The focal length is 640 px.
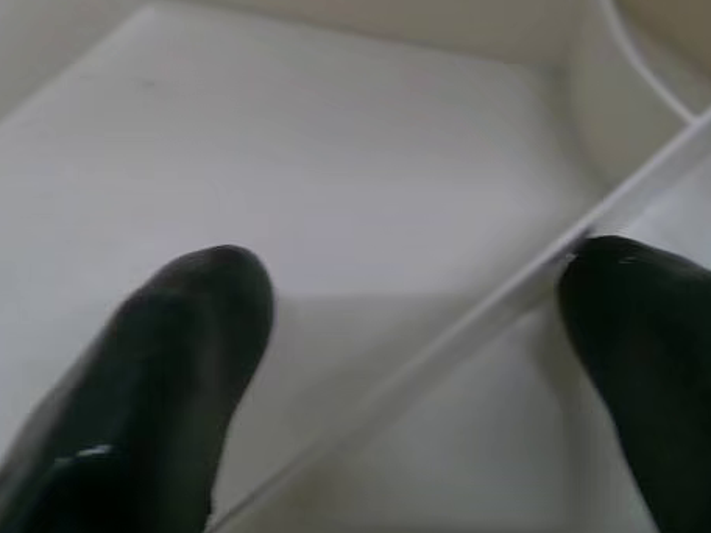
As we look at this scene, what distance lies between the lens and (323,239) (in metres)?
0.12

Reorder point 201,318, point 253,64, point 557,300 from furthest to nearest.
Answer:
point 253,64, point 557,300, point 201,318

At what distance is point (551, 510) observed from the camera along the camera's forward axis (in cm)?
9.4

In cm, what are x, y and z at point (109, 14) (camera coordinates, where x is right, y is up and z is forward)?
(-5.7, 5.9, 14.4)

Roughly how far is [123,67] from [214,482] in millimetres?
103

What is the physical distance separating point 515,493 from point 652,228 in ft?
0.16

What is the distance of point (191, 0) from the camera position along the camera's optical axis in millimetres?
145

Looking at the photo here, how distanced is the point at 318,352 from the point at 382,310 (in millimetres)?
13

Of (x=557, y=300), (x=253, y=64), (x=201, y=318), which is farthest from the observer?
(x=253, y=64)

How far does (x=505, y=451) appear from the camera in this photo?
0.324 feet

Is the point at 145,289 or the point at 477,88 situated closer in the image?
the point at 145,289

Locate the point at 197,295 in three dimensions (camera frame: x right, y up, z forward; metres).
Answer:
(-0.020, -0.004, 0.080)

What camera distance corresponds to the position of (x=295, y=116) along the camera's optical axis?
129 millimetres

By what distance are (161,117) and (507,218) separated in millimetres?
77

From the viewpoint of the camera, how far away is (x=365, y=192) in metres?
0.12

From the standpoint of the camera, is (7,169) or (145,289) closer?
(145,289)

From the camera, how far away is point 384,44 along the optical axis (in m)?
0.13

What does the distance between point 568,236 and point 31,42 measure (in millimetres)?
122

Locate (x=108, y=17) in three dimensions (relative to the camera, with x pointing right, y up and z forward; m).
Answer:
(-0.058, 0.058, 0.144)

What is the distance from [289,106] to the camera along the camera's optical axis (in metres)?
0.13

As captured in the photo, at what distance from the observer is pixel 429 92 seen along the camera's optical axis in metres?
0.12

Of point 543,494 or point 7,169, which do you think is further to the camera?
point 7,169

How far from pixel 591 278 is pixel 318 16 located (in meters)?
0.08
